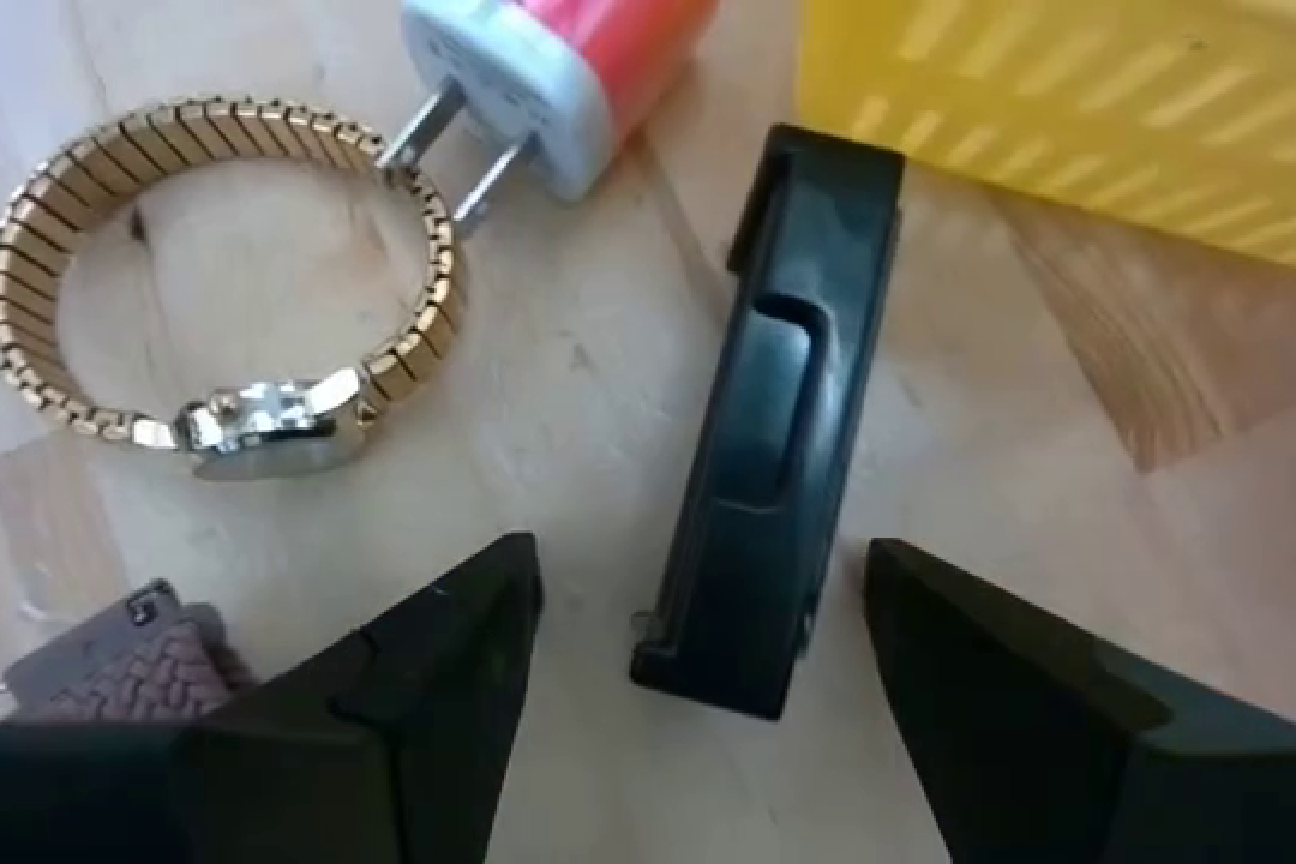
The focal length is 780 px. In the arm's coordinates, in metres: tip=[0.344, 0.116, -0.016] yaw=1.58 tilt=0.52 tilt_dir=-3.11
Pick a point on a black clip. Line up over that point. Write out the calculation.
Black clip: at (766, 421)
Going straight down, the gripper lands at: (703, 570)
Error right in the image ~ 0.004 m
Error up in the image ~ 0.015 m
Image right, in the arm's axes = (cos(yaw), sin(yaw)) = (cos(1.58), sin(1.58)) = (-0.009, 1.000)
Image up, in the arm's axes = (-sin(yaw), cos(yaw)) = (-1.000, -0.009)
Move = error right * image right + error up * image up = 0.004 * (-0.009, 1.000) + 0.015 * (-1.000, -0.009) = (-0.015, 0.004) m
Target = tip + move = (0.344, 0.116) + (-0.015, 0.004) = (0.329, 0.120) m
Distance to move = sqrt((-0.015)**2 + 0.004**2) = 0.016 m
Lined up before the move (within 0.02 m)? 0.016 < 0.02, so yes
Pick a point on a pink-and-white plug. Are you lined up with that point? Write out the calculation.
Pink-and-white plug: at (555, 70)
Going straight down, the gripper lands at: (703, 570)
Error right in the image ~ -0.018 m
Error up in the image ~ 0.057 m
Image right, in the arm's axes = (cos(yaw), sin(yaw)) = (cos(1.58), sin(1.58)) = (-0.009, 1.000)
Image up, in the arm's axes = (-sin(yaw), cos(yaw)) = (-1.000, -0.009)
Move = error right * image right + error up * image up = -0.018 * (-0.009, 1.000) + 0.057 * (-1.000, -0.009) = (-0.057, -0.019) m
Target = tip + move = (0.344, 0.116) + (-0.057, -0.019) = (0.287, 0.097) m
Distance to move = sqrt((-0.057)**2 + (-0.019)**2) = 0.060 m
Lined up (within 0.02 m)? 0.060 >= 0.02, so no
